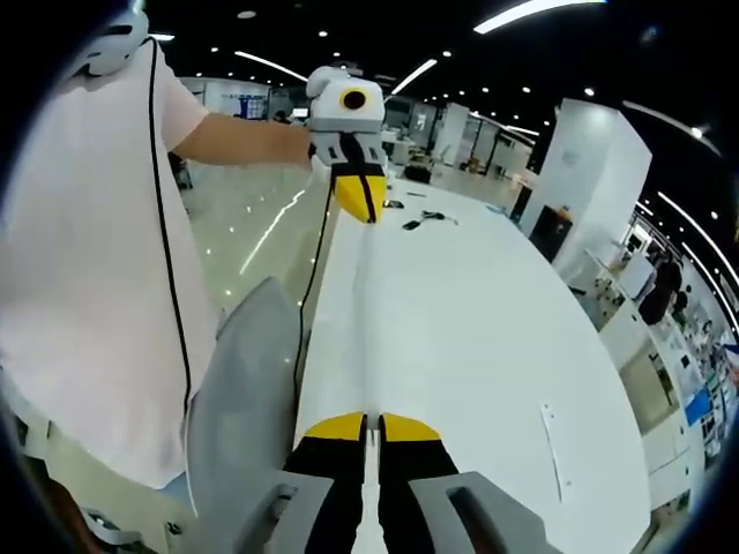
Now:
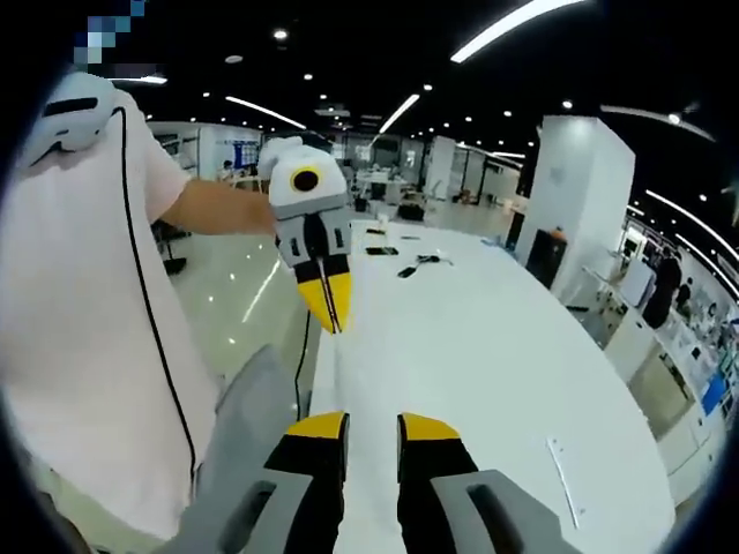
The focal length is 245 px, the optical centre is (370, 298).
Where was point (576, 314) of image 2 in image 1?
[573, 296]
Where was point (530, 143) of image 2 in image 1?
[546, 122]
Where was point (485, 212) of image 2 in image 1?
[492, 183]
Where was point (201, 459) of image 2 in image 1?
[197, 389]
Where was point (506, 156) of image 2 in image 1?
[519, 131]
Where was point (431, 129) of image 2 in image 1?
[445, 95]
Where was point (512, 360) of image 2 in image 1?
[510, 320]
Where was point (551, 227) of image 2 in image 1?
[557, 206]
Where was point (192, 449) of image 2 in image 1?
[188, 376]
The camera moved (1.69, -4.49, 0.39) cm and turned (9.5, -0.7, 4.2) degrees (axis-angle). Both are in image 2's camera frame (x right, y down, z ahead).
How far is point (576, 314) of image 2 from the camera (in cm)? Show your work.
Match in image 1: (573, 296)
Lens distortion: too large to triangulate
Depth ~ 240.4 cm
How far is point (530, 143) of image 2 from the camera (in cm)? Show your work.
Match in image 1: (546, 122)
Lens distortion: too large to triangulate
Depth ~ 396.2 cm
